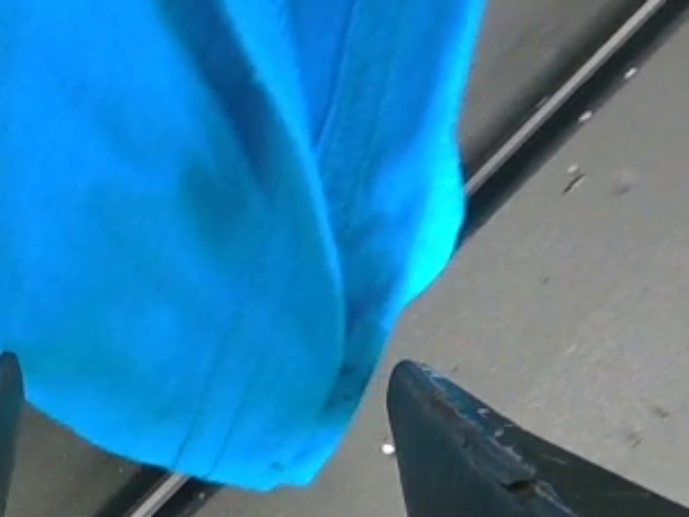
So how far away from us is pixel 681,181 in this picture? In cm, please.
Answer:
19.5
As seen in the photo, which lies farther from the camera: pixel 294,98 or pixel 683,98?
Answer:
pixel 683,98
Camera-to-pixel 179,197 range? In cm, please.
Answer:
15.2
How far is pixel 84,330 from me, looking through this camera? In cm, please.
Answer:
15.3
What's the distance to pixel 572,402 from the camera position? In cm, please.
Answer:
19.6
